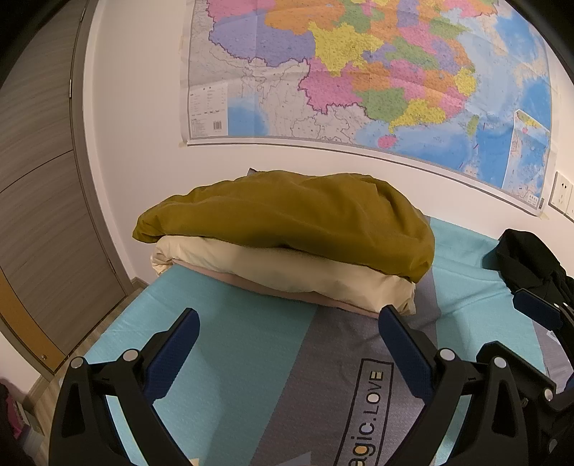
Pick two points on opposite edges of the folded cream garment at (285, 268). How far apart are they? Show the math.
True size ≈ 4.7 cm
Endpoints: (281, 292), (289, 249)
Size in pixels = √((289 − 281)² + (292 − 249)²) = 44 px
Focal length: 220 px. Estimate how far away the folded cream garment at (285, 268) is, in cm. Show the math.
Distance from the camera = focal length × true size / size in pixels = 220 × 4.7 / 44 = 23.5 cm
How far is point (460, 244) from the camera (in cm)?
36.9
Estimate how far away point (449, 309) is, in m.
0.23
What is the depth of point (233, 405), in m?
0.15
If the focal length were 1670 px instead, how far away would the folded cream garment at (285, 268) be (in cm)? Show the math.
Distance from the camera = focal length × true size / size in pixels = 1670 × 4.7 / 44 = 178.4 cm
